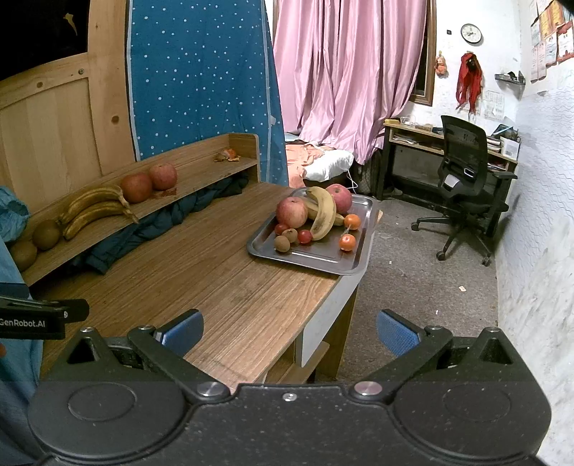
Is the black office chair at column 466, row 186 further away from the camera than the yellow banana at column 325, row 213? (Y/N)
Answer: Y
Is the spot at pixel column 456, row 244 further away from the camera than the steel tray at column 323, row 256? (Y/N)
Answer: Y
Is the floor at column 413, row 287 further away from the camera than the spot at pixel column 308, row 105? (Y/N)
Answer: N
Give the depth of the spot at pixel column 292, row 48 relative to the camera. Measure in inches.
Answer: Somewhere near 88.6 in.
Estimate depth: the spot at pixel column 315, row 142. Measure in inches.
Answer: Maybe 93.6 in.
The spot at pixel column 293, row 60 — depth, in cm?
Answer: The depth is 231.5 cm.
